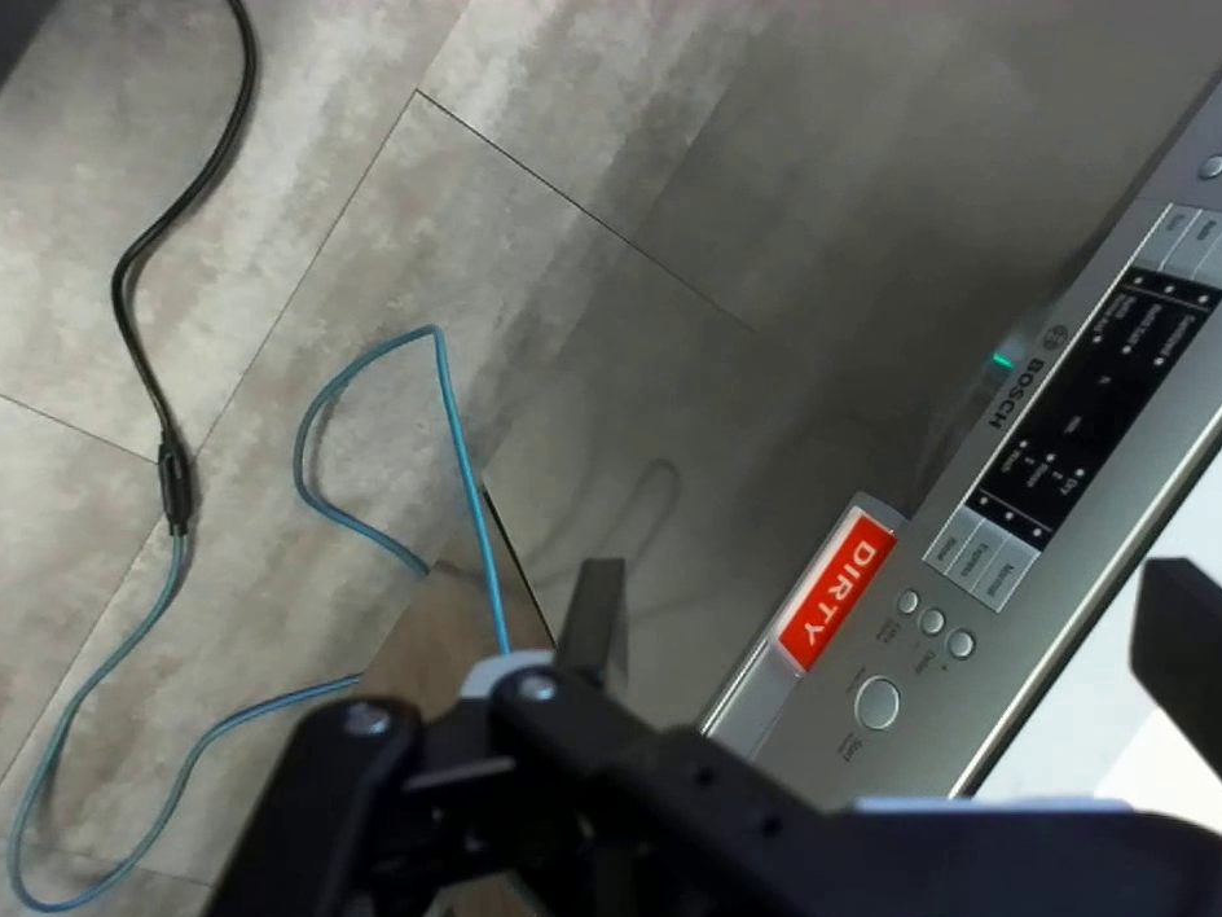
Input: Depth reading at the dark display? Roughly is fine.
Output: Looks like 0.38m.
Input: What's the real length of the dark display, longest dimension? Roughly is fine.
Output: Maybe 0.12m.
